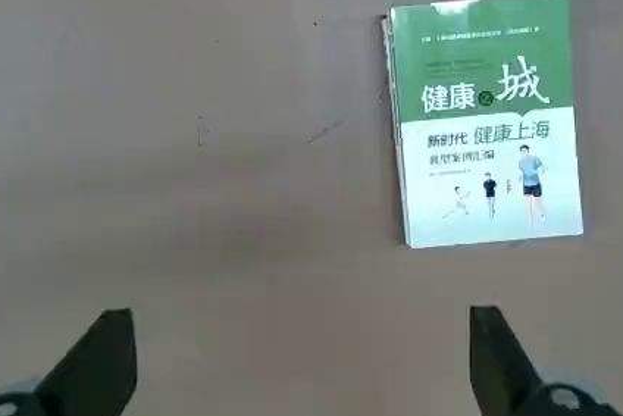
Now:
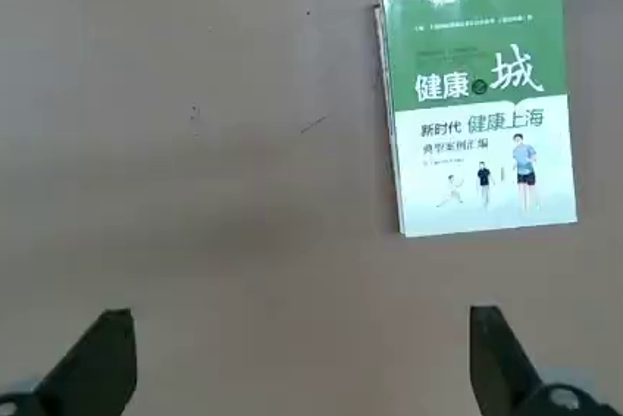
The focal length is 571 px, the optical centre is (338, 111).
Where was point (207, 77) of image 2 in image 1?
[214, 86]
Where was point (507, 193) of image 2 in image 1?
[513, 204]
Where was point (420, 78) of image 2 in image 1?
[427, 89]
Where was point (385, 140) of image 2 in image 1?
[391, 151]
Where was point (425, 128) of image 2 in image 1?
[431, 139]
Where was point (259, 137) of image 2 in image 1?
[265, 147]
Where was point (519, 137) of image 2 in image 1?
[525, 148]
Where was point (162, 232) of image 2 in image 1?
[167, 241]
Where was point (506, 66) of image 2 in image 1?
[512, 78]
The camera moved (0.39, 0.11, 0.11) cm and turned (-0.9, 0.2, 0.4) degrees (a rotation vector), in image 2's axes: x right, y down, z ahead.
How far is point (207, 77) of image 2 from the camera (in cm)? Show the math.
Match in image 1: (214, 86)
Lens distortion: small
With the camera's turn undone = (214, 86) rotated by (0.9, -0.2, -0.4) degrees = (212, 78)
Parallax in x = 212 - 207 = 5 px, too small to triangulate
Depth ~ 59.5 cm
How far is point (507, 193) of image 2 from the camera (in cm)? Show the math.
Match in image 1: (513, 204)
Lens distortion: small
With the camera's turn undone = (513, 204) rotated by (0.9, -0.2, -0.4) degrees = (511, 194)
Parallax in x = 511 - 507 = 4 px, too small to triangulate
Depth ~ 56.5 cm
